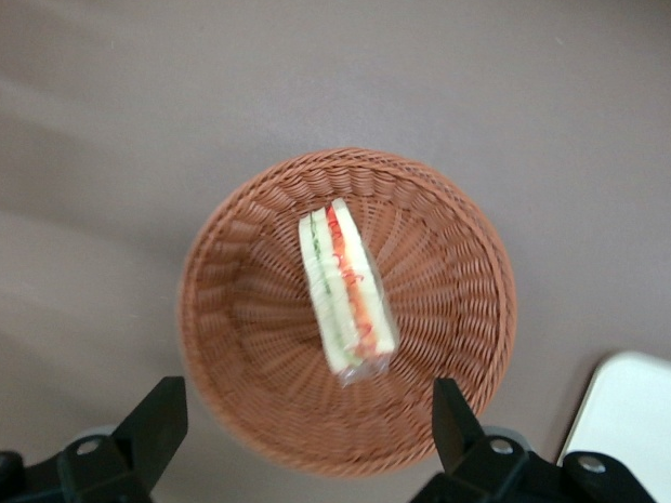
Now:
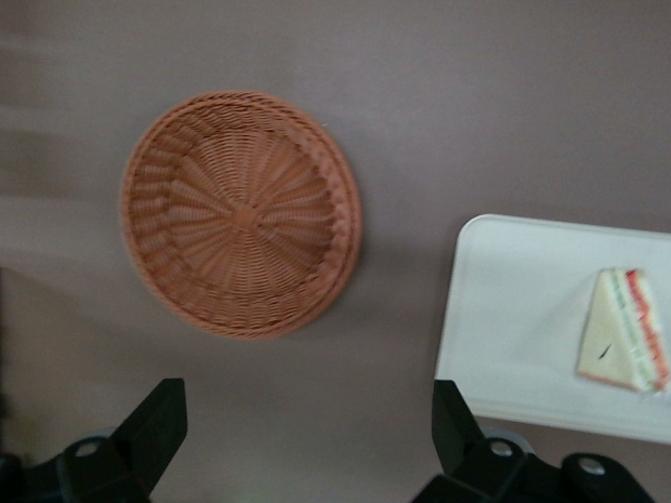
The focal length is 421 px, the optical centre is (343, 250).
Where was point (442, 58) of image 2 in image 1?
[619, 171]
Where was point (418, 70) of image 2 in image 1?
[590, 178]
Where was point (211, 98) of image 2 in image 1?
[357, 158]
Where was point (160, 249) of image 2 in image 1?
[218, 331]
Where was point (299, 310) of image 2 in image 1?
[398, 447]
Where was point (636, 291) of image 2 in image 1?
out of view
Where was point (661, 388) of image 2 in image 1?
out of view
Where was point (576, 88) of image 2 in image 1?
out of view
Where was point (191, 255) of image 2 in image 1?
[256, 344]
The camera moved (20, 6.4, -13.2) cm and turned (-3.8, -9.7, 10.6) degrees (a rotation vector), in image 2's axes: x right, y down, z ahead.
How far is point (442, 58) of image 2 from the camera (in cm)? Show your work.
Match in image 1: (619, 171)
Lens distortion: small
With the camera's turn undone = (619, 171) rotated by (3.8, 9.7, -10.6) degrees = (715, 63)
Disparity in x = 715 - 442 = 273 px
Pixels from centre = 715 - 343 = 372 px
Depth = (focal length * move right - pixels from centre * move ahead) / disparity = (421 * 20 - 372 * (-13.2)) / 273 = (8420 - (-4910.4)) / 273 = 13330.4 / 273 = 48.8 cm
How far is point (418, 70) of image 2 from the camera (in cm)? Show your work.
Match in image 1: (590, 178)
Lens distortion: small
With the camera's turn undone = (590, 178) rotated by (3.8, 9.7, -10.6) degrees = (679, 80)
Disparity in x = 679 - 418 = 261 px
Pixels from centre = 679 - 343 = 336 px
Depth = (focal length * move right - pixels from centre * move ahead) / disparity = (421 * 20 - 336 * (-13.2)) / 261 = (8420 - (-4435.2)) / 261 = 12855.2 / 261 = 49.3 cm
